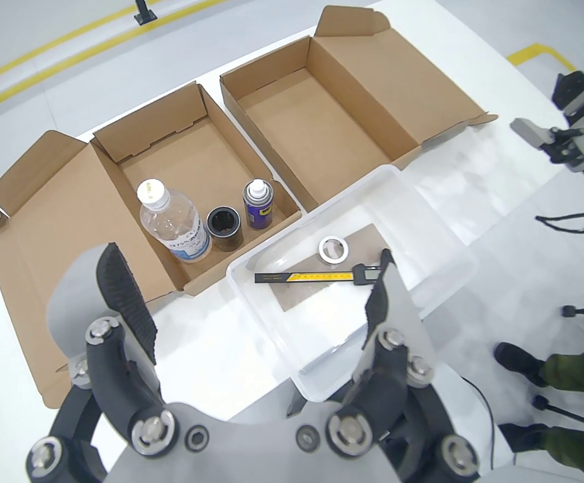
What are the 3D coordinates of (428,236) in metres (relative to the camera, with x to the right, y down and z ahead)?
(0.207, -0.007, 0.419)

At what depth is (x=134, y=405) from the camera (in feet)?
0.202

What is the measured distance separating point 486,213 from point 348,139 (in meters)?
0.294

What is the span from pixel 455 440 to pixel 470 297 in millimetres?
1415

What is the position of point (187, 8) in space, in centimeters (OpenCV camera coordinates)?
(-76.7, -173.4, 185.0)

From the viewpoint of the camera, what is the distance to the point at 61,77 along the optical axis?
152.8cm

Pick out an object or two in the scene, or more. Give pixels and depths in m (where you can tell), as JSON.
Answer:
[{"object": "yellow-and-black caliper", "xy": [313, 277], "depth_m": 0.428}, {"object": "clear water bottle", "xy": [171, 226]}, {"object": "black cylinder", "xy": [225, 226], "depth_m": 0.403}, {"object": "white ring", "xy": [334, 250]}, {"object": "clear plastic bin", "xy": [421, 203]}, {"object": "small spray can", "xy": [259, 210], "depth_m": 0.376}]

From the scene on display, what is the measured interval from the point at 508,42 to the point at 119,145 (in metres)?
2.924

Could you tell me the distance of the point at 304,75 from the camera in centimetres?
57.9

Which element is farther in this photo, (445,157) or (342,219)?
(445,157)

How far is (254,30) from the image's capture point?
183.0 cm

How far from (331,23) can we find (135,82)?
5.234ft

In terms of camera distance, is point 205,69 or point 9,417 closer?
point 9,417

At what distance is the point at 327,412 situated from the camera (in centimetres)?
6.3

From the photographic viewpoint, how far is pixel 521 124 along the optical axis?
36.1cm

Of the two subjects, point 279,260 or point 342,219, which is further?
point 342,219

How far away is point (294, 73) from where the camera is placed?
1.897 feet

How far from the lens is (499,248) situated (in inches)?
52.81
